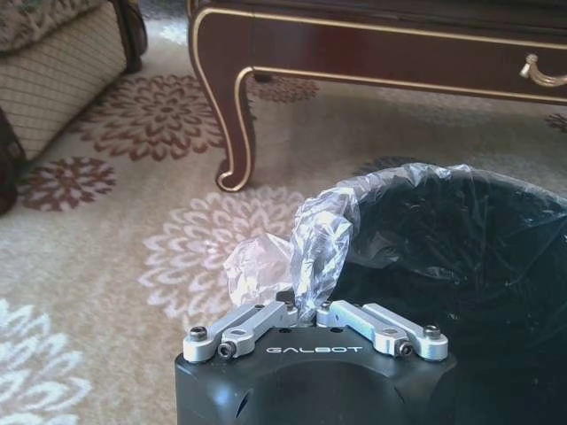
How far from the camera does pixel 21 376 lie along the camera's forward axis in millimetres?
527

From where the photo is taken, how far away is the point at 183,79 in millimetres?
1353

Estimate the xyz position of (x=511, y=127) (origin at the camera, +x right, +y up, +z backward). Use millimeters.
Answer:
(828, 332, -1276)

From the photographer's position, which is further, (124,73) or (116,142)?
(124,73)

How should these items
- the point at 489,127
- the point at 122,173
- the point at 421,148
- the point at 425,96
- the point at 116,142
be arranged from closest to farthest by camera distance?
the point at 122,173 < the point at 116,142 < the point at 421,148 < the point at 489,127 < the point at 425,96

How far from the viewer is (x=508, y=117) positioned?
52.92 inches

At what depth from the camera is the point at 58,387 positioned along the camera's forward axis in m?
0.519

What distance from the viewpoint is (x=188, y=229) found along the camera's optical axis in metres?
0.779

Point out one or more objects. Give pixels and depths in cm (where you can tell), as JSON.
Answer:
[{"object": "clear plastic liner", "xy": [292, 252]}, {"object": "curved table leg", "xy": [232, 125], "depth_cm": 75.9}, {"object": "bin", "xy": [460, 256]}]

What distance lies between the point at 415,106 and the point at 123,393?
1.305 meters

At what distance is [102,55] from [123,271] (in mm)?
796

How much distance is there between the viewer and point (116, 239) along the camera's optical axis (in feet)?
2.433

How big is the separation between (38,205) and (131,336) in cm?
43.8

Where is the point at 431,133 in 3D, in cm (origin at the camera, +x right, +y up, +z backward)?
(49.9, 29.1, -119.3)

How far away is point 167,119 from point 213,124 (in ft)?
0.499

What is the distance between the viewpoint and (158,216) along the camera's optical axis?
80.1cm

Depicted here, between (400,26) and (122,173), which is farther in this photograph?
(122,173)

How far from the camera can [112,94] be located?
1.212 metres
